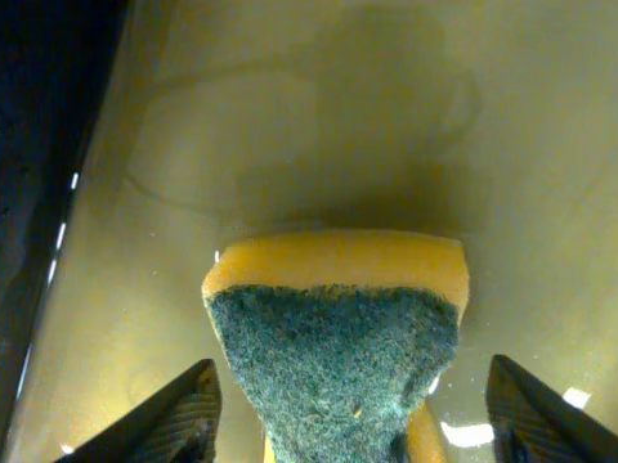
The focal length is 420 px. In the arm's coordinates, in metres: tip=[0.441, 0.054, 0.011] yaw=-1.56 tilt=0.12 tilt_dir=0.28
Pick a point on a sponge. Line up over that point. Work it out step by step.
Sponge: pixel (336, 302)
Spot straight below the gripper: (352, 380)
Gap right in the picture: about -0.003 m
Gap up in the picture: about 0.025 m
Picture right, in the arm's axes = (cos(yaw), sin(yaw)) = (cos(-1.56), sin(-1.56)) = (0.011, -1.000)
Picture up, in the arm's axes = (-sin(yaw), cos(yaw)) = (1.000, 0.011)
Move = gap right * picture right + gap up * picture up = -0.003 * (0.011, -1.000) + 0.025 * (1.000, 0.011) = (0.025, 0.003) m
Target = tip + move = (0.441, 0.054) + (0.025, 0.003) = (0.466, 0.057) m
Distance to move = sqrt(0.025^2 + 0.003^2) = 0.025 m
Lined up to begin with (within 0.02 m)? 0.025 >= 0.02, so no
